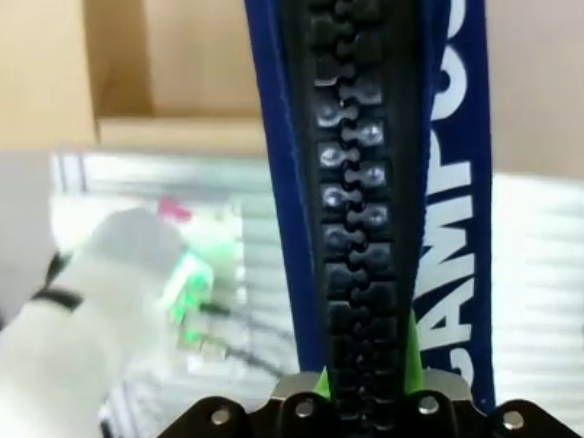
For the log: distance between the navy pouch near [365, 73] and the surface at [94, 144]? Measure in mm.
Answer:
roughly 287 mm
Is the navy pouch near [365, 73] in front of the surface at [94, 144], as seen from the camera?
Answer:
yes
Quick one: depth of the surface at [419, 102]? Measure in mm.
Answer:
82 mm.
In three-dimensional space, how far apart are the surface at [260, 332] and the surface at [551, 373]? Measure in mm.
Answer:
My estimate is 375 mm.
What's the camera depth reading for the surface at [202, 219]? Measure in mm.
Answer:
Around 591 mm.
